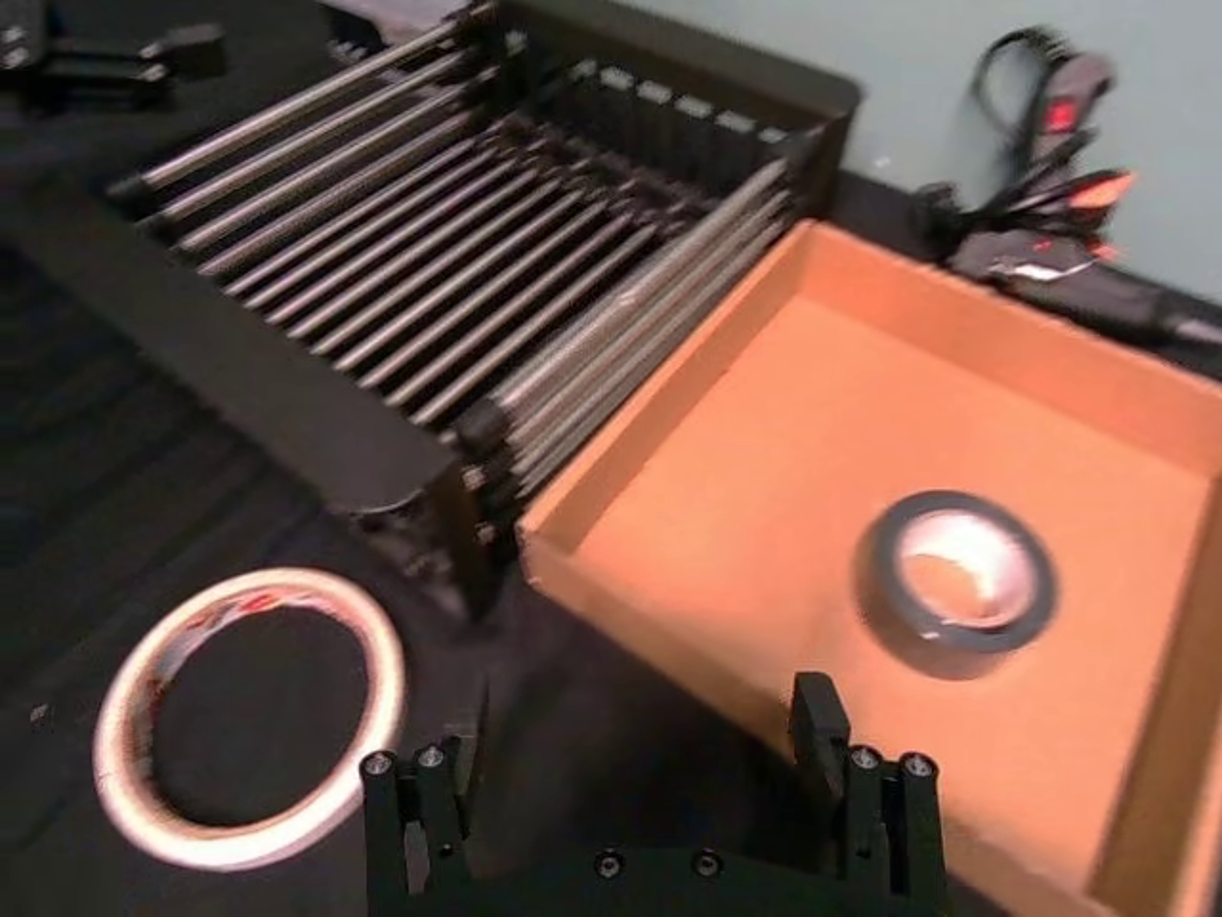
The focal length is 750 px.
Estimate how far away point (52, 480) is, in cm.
30.1
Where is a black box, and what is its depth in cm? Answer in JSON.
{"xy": [289, 383], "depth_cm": 21.3}
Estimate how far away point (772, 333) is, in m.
0.35
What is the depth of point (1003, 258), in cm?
34.3
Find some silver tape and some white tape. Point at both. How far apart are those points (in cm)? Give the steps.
Silver tape: at (883, 575), depth: about 24.4 cm
White tape: at (379, 690), depth: about 23.8 cm
Offset in the image plane: about 16.6 cm
Depth offset = 24.4 - 23.8 = 0.6 cm
Distance = sqrt(offset in the image plane^2 + depth offset^2) = sqrt(16.6^2 + 0.6^2) = 16.6 cm
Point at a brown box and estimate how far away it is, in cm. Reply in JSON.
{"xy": [764, 480], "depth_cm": 29.9}
